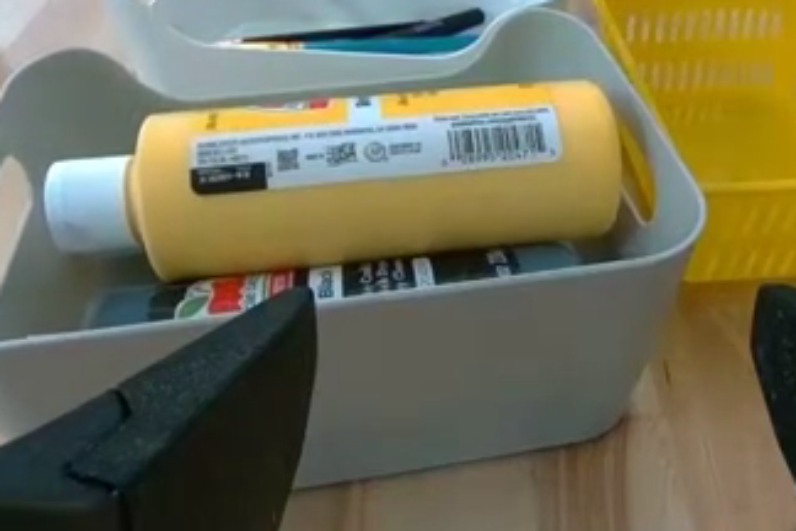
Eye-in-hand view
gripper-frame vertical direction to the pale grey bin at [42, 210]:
Down.
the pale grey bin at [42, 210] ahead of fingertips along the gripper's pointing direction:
12.4 cm.
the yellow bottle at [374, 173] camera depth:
22.0 cm.
